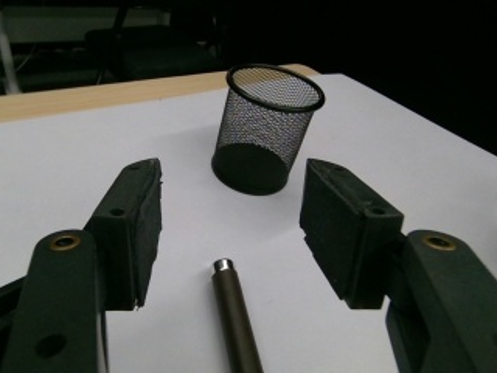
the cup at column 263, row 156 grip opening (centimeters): 7.5
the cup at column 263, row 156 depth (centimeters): 30.7
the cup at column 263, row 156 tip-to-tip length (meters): 0.130
